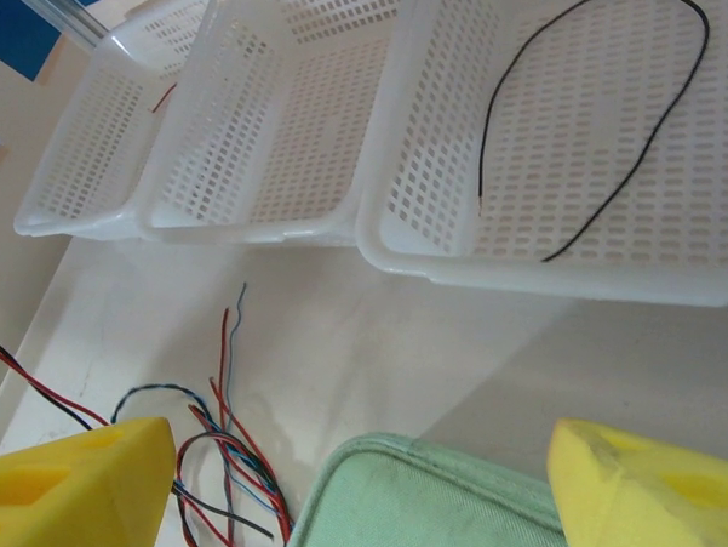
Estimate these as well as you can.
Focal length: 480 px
How far does the green pouch seen at [429, 503] lie from the point of view of this shot? Answer in a sentence.

The scene depth at the green pouch seen at [429, 503] is 24.7 cm.

Looking at this photo, what's the depth of the spot at pixel [338, 405]? Answer in a sentence.

The z-distance from the camera to the spot at pixel [338, 405] is 39.3 cm.

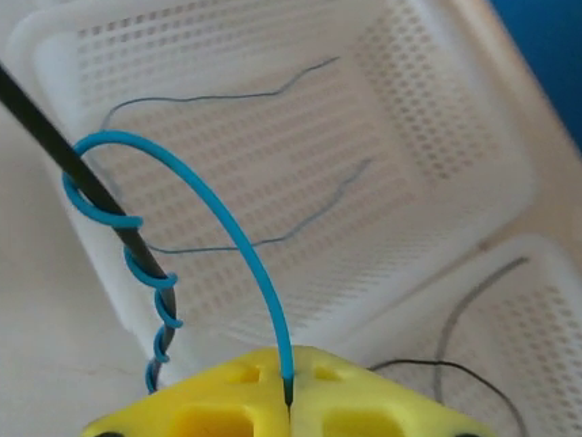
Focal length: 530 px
How far does the spot at pixel [339, 193] lie from the point of view of this shot? Answer in a sentence.

The scene depth at the spot at pixel [339, 193] is 48.5 cm.

Looking at this photo, what's the depth of the spot at pixel [114, 338]? Answer in a sentence.

The z-distance from the camera to the spot at pixel [114, 338] is 38.2 cm.

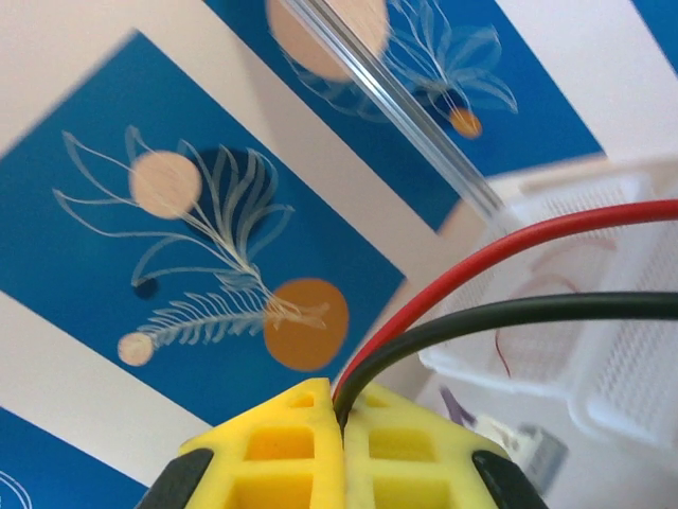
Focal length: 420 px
How far does the spot at pixel [208, 73] lie from the point of view of this shot? Answer in a sentence.

The scene depth at the spot at pixel [208, 73] is 66.8 cm.

Looking at this photo, what's the depth of the spot at pixel [522, 19]? Answer in a sentence.

The z-distance from the camera to the spot at pixel [522, 19] is 51.7 cm.

